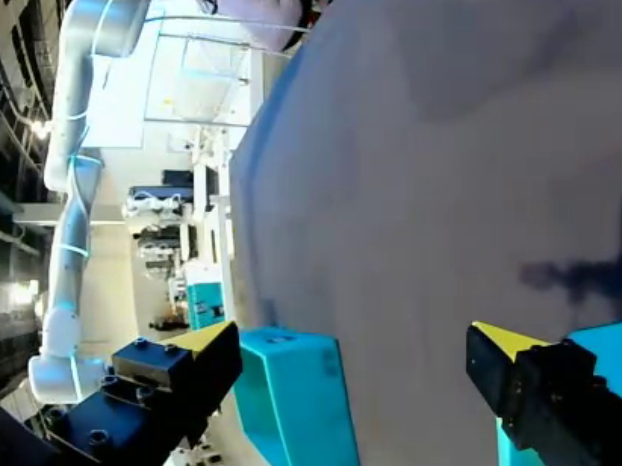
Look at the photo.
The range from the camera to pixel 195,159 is 405.9 centimeters.
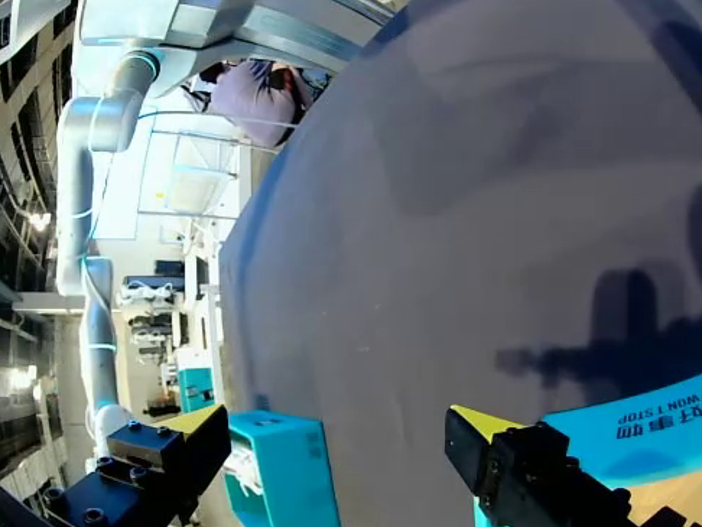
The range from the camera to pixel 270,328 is 71.7 centimeters.
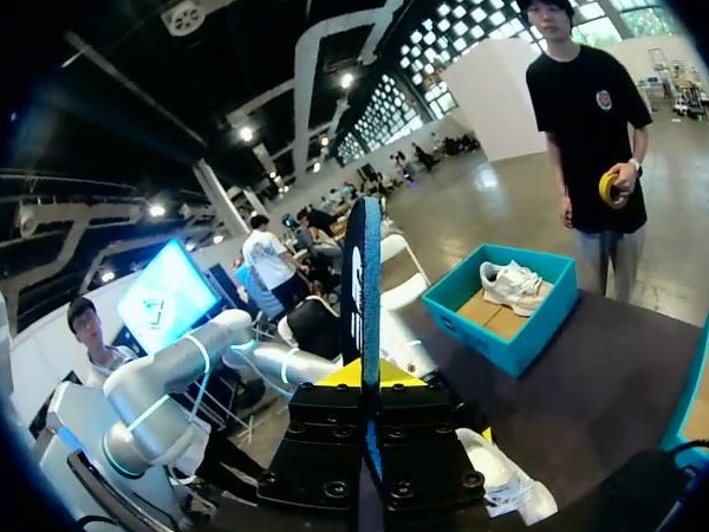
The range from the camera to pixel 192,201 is 609.1 centimeters.
